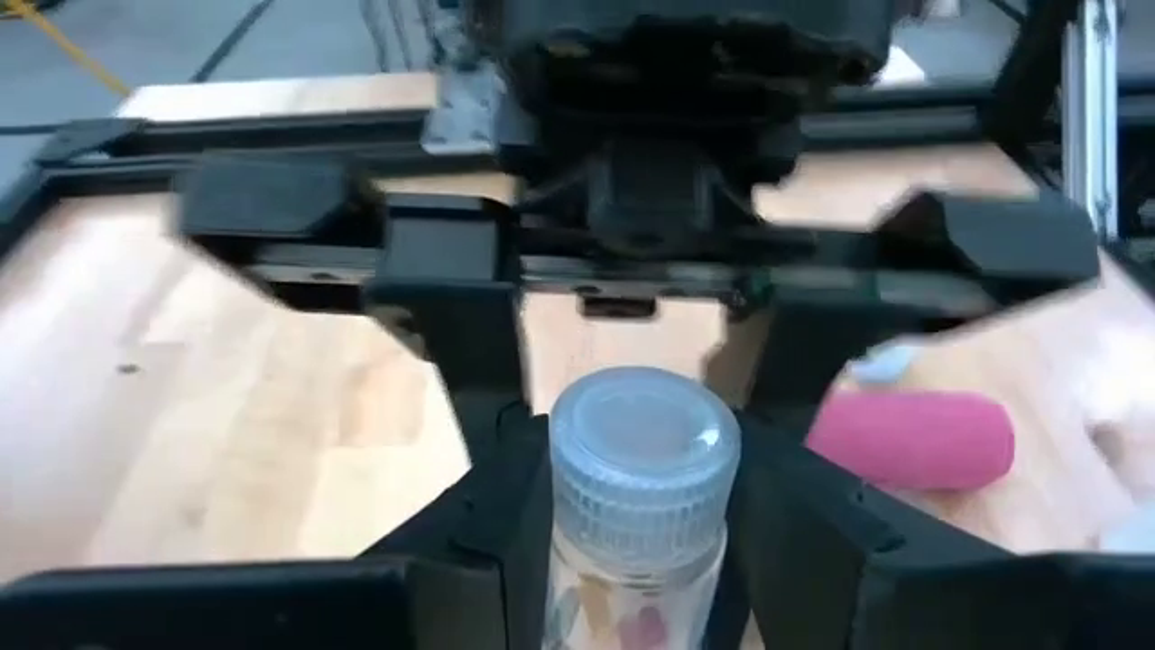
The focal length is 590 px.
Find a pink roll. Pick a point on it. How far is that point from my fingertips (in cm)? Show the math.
Where the fingertips would meet: at (636, 433), depth ~ 11.0 cm
Pink roll: at (921, 441), depth ~ 23.5 cm
Forward = object depth - fingertip depth = 23.5 - 11.0 = 12.5 cm
Right of the fingertips ~ 12.7 cm
Down from the fingertips ~ 2.6 cm
Distance = sqrt(forward**2 + right**2 + down**2) = sqrt(12.5**2 + 12.7**2 + 2.6**2) = 18.0 cm
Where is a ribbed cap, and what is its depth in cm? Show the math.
Location: (643, 430)
Edge pixels: (645, 369), (645, 571)
Apparent size = 571 - 369 = 202 px
Real size ~ 3.5 cm
Depth = focal length * real size / apparent size = 590 * 3.5 / 202 = 10.2 cm
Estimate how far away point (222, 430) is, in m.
0.294
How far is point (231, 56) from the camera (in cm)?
265.6
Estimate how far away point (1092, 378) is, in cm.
29.5
